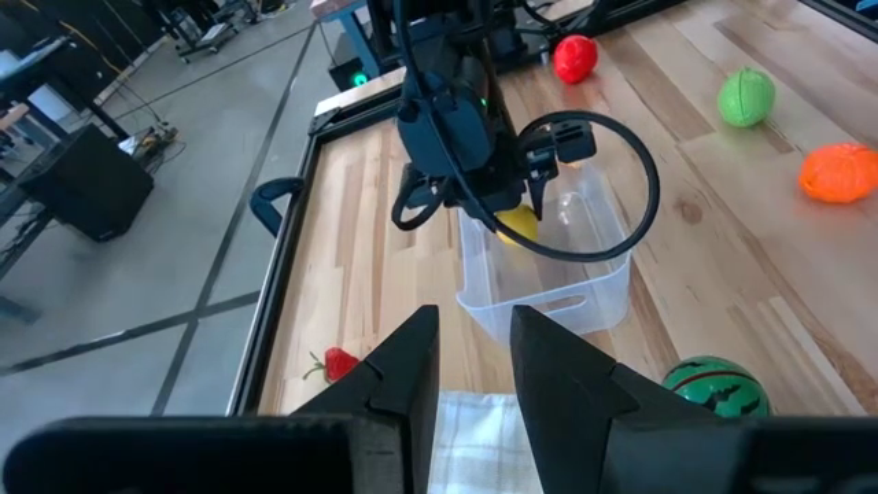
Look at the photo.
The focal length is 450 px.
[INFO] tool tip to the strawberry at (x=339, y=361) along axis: 29.5 cm.
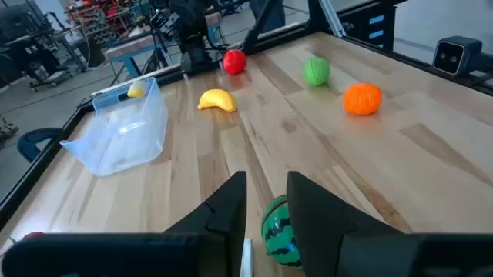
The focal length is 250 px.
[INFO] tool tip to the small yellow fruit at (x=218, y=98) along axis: 39.8 cm.
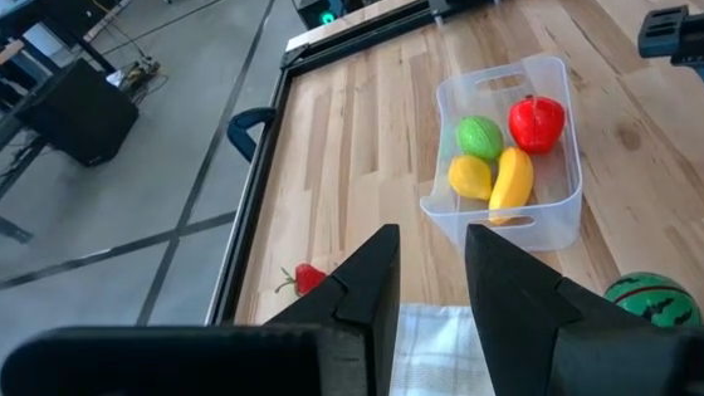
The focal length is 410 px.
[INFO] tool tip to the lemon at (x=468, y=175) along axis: 28.9 cm.
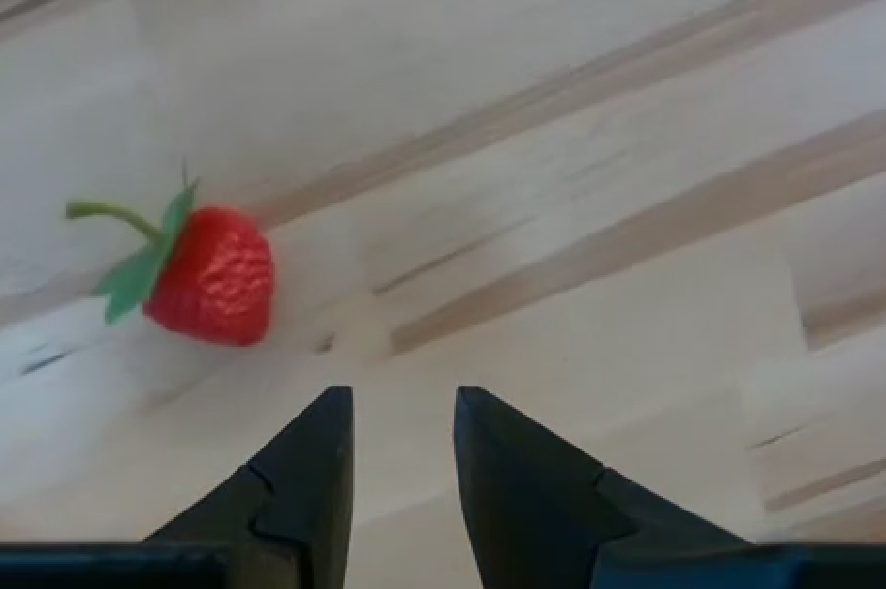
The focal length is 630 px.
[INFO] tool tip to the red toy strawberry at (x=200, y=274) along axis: 3.8 cm.
